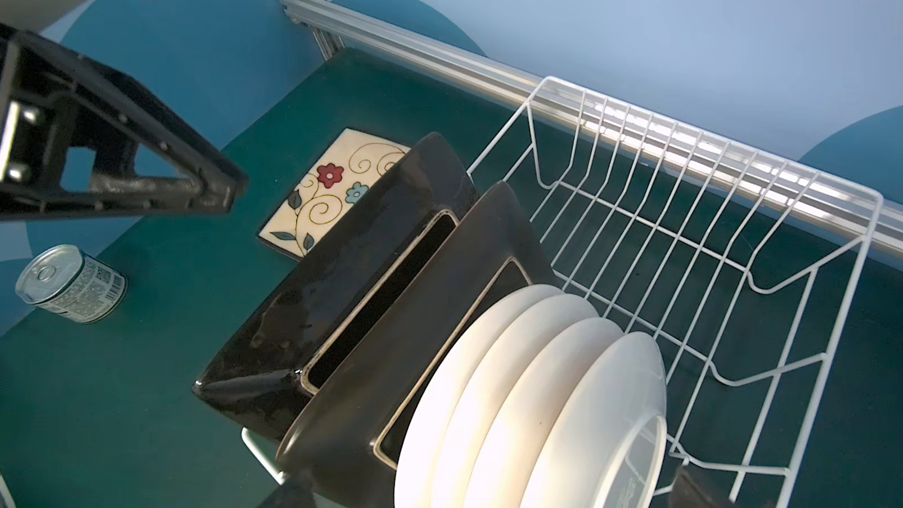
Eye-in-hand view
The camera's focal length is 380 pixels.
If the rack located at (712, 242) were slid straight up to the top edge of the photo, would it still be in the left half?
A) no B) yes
A)
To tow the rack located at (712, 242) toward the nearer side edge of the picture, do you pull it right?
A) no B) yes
B)
